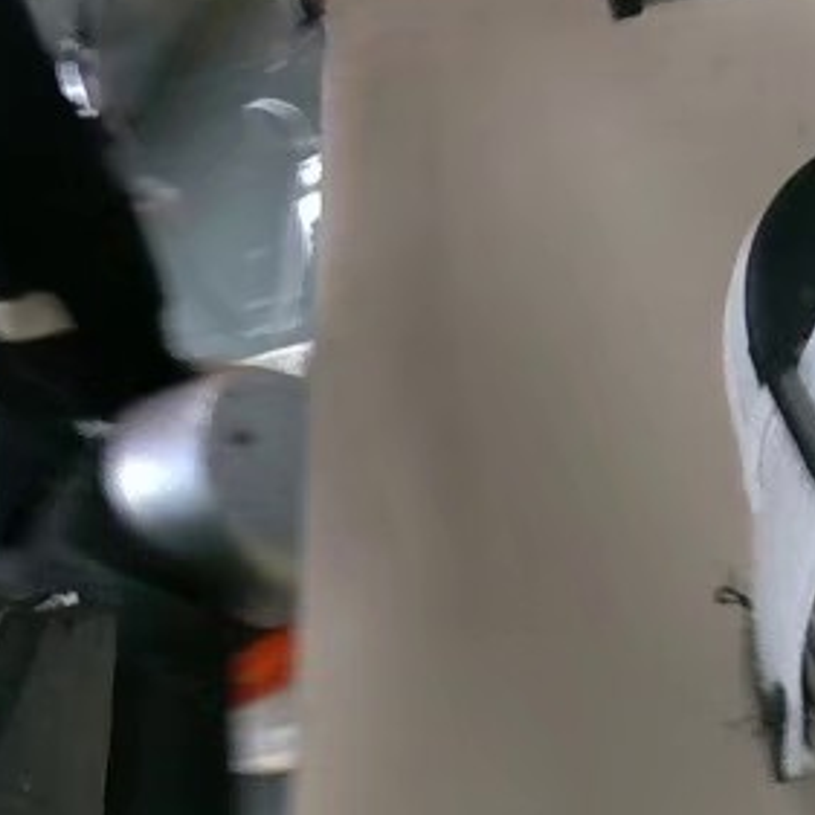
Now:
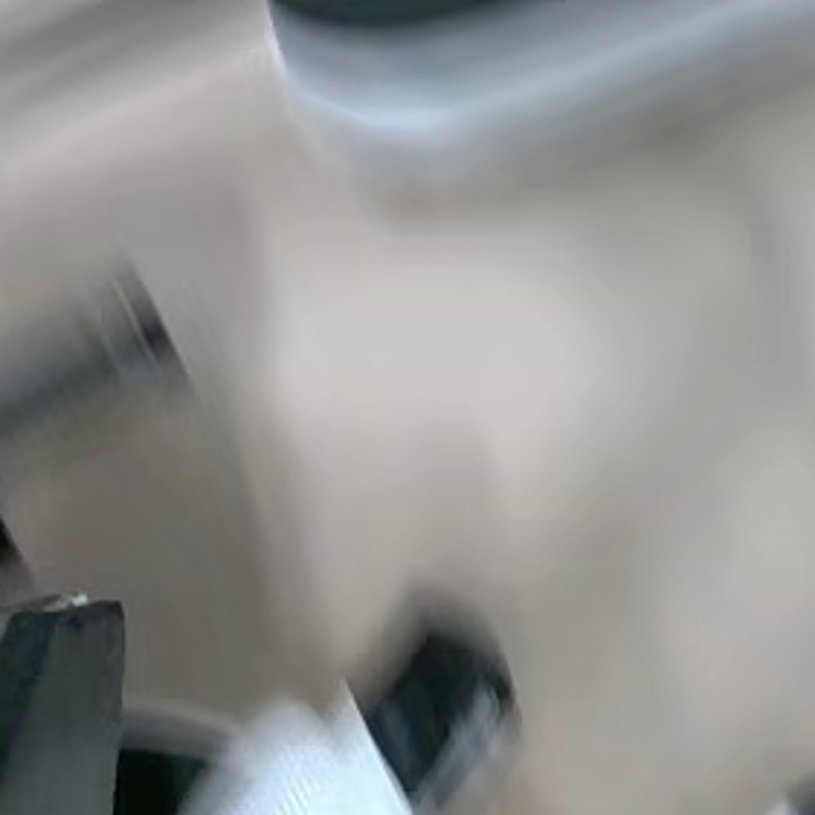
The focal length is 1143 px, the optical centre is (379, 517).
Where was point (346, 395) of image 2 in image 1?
out of view
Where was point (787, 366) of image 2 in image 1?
out of view
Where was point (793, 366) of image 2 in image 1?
out of view
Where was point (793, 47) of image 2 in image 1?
out of view
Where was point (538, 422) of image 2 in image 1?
out of view
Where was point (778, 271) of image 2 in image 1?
out of view
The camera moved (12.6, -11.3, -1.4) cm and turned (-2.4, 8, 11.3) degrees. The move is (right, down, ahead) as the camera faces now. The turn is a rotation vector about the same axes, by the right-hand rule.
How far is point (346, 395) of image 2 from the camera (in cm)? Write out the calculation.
Match in image 1: out of view, so can't triangulate
Depth ~ 20.4 cm
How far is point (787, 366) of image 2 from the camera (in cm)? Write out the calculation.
Match in image 1: out of view, so can't triangulate
Depth ~ 18.3 cm
